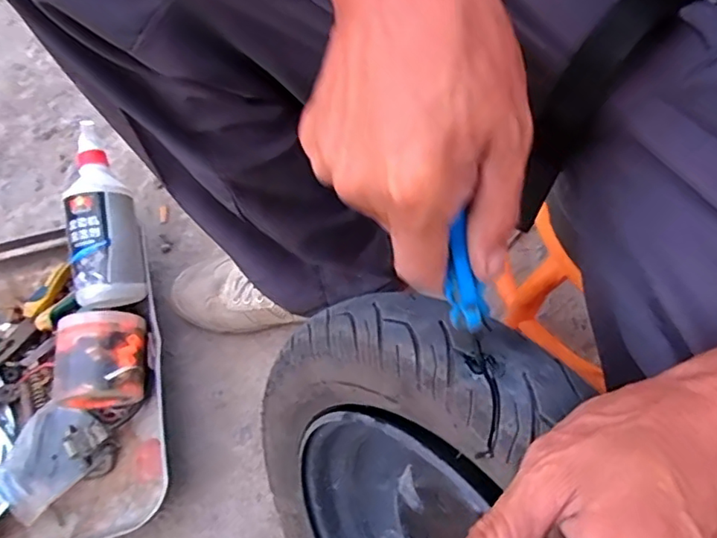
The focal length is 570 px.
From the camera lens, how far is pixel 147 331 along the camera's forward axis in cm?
65.1

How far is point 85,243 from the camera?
24.48 inches

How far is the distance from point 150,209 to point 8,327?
8.32 inches

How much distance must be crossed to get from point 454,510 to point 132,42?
13.53 inches

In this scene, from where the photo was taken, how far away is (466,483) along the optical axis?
0.970 feet

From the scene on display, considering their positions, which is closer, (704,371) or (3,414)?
(704,371)

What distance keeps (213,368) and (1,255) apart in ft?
0.946

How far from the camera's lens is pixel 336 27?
0.765ft

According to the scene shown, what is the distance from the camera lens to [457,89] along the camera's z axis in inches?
8.05

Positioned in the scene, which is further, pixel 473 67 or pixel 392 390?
pixel 392 390

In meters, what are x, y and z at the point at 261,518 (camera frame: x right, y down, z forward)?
(-0.097, 0.250, 0.583)

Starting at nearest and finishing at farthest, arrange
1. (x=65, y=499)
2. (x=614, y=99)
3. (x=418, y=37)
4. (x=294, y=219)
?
(x=418, y=37)
(x=614, y=99)
(x=294, y=219)
(x=65, y=499)

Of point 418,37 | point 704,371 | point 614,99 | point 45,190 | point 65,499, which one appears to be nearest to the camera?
point 418,37

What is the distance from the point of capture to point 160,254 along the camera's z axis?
73.7 cm

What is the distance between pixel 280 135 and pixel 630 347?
0.872ft

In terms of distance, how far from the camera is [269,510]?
0.585 meters

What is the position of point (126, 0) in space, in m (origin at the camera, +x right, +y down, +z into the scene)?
(-0.116, -0.135, 0.295)

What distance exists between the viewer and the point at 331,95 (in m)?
0.235

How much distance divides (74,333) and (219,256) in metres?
0.178

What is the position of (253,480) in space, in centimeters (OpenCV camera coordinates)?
(-10.8, 21.9, 60.0)

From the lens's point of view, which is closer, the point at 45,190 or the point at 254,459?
the point at 254,459

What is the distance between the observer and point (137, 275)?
64.3 cm

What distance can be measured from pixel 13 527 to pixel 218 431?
0.689 feet
